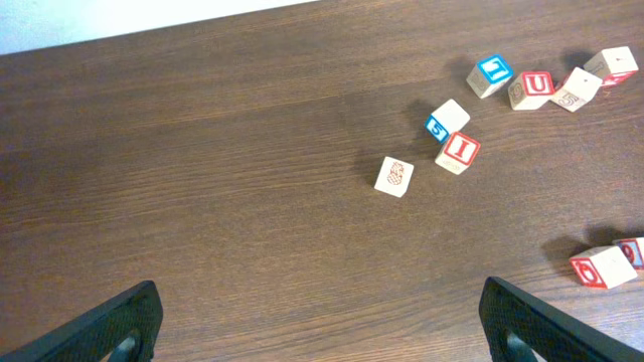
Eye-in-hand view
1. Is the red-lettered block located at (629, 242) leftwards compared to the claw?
no
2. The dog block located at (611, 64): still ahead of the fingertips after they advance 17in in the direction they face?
no
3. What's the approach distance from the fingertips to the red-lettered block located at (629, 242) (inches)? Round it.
7in ahead.
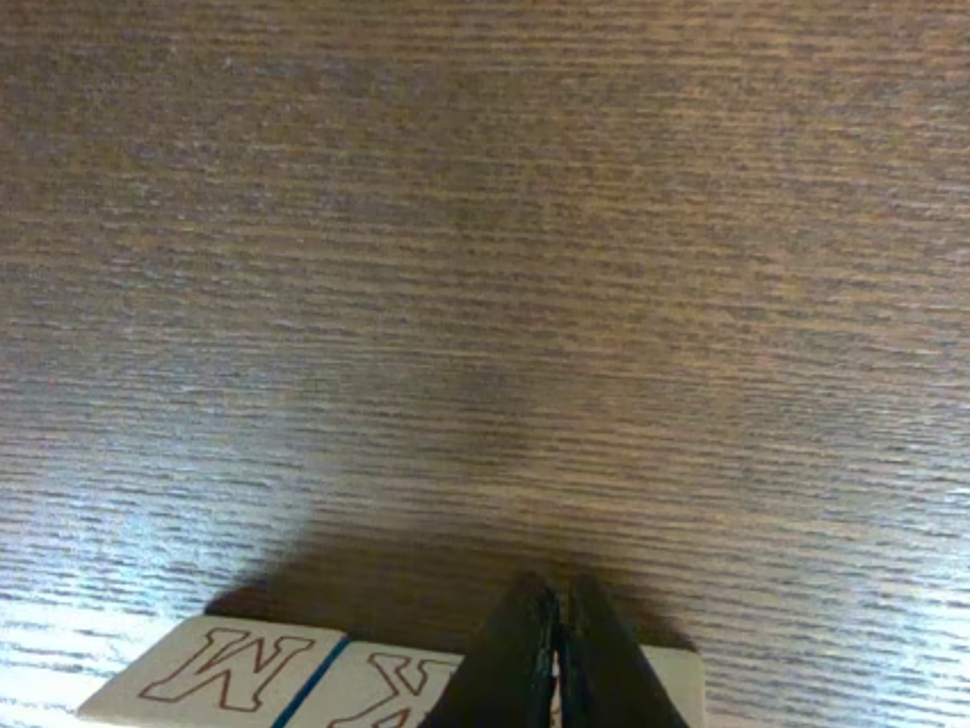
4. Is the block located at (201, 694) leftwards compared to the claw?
yes
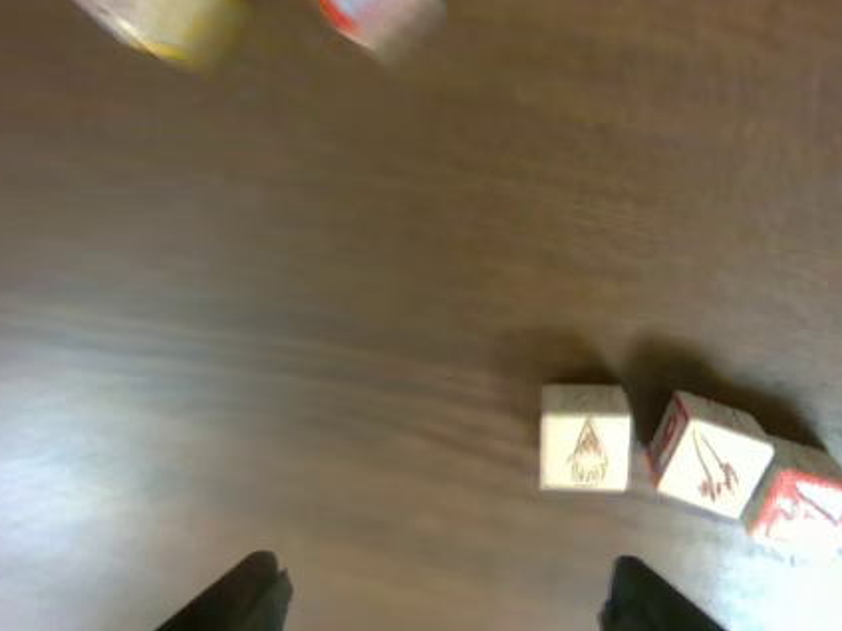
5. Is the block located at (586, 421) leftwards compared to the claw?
no
